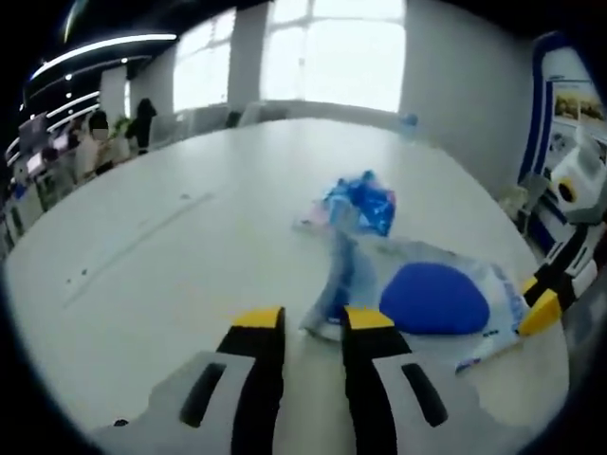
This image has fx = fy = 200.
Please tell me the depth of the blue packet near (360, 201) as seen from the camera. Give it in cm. around 24.5cm
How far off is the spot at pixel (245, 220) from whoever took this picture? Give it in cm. around 22.8cm
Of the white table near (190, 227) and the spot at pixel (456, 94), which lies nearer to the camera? the white table near (190, 227)
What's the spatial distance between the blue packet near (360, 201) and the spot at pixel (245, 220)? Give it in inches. around 5.6in
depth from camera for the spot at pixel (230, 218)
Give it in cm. around 22.9cm
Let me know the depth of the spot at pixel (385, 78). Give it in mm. around 1579mm
